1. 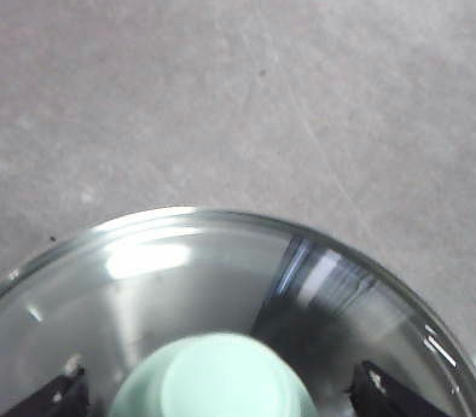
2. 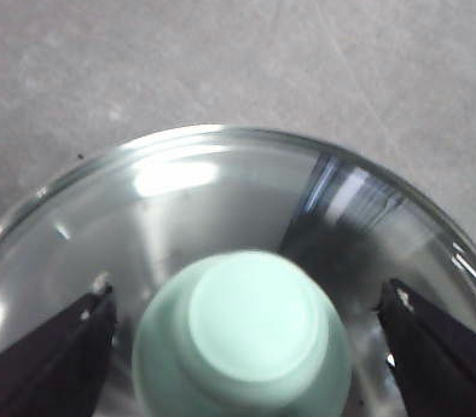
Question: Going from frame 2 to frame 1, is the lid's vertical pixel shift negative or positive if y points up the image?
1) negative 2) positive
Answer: 1) negative

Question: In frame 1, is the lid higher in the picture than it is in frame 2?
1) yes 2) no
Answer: 2) no

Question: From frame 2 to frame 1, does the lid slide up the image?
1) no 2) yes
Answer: 1) no

